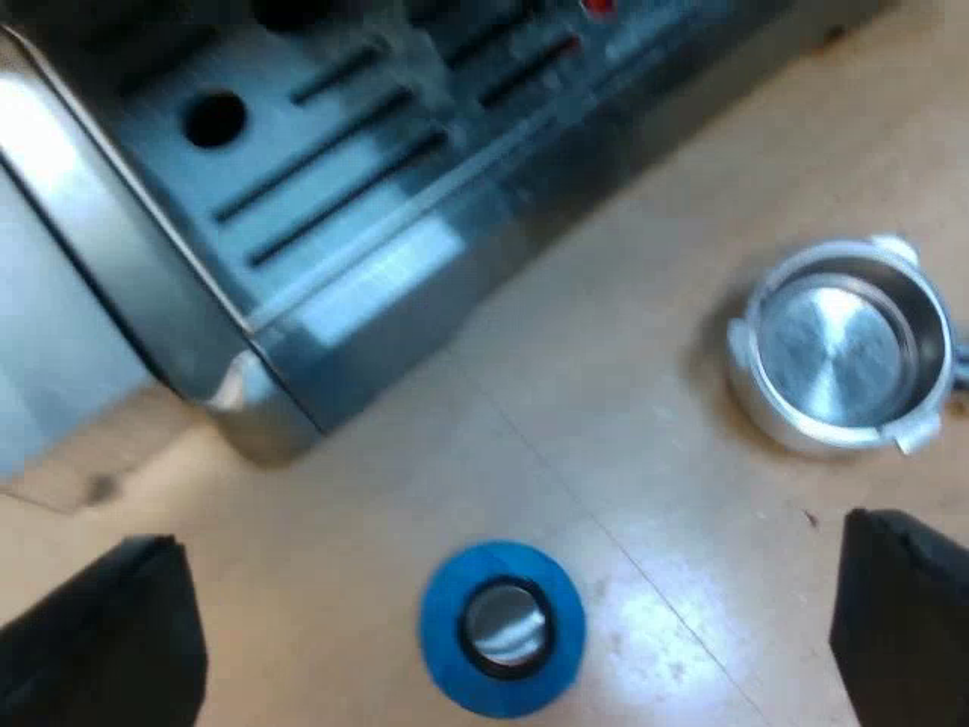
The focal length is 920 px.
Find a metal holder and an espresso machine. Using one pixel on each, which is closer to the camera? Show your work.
Metal holder: at (842, 364), depth ≈ 28.4 cm
Espresso machine: at (348, 196), depth ≈ 25.5 cm
Compare the depths: 25.5 < 28.4
Closer: espresso machine
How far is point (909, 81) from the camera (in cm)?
33.5
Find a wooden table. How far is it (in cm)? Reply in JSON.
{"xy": [636, 455], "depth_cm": 29.9}
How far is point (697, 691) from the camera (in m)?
0.281
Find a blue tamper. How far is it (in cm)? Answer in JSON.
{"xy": [503, 629], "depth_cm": 28.2}
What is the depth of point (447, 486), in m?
0.294
